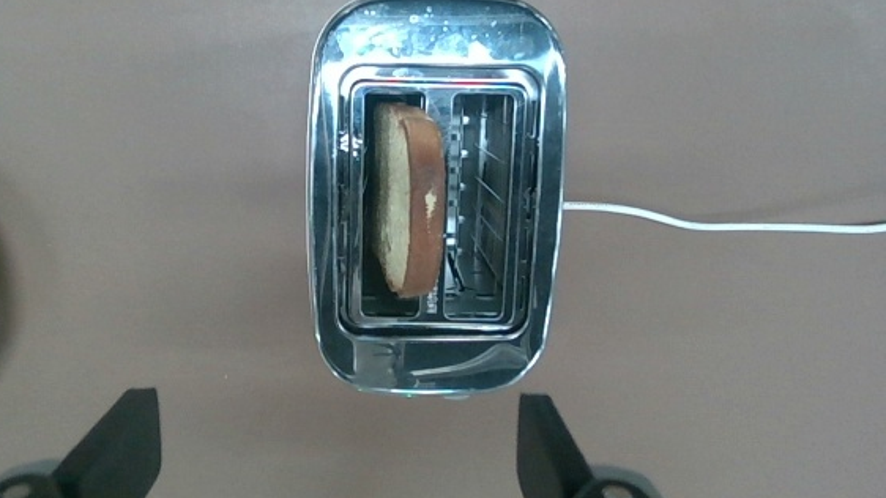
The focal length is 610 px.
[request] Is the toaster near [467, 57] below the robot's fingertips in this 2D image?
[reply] No.
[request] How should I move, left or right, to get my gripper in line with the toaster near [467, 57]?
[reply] Easy: right.
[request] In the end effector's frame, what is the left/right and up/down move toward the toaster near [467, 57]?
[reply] Go 6.0 centimeters right and 11.1 centimeters up.
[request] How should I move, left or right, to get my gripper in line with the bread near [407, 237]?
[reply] Easy: right.
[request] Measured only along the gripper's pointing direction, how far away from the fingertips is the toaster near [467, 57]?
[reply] 20.1 centimeters ahead.
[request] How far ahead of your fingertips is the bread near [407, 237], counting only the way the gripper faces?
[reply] It's 16.2 centimeters.
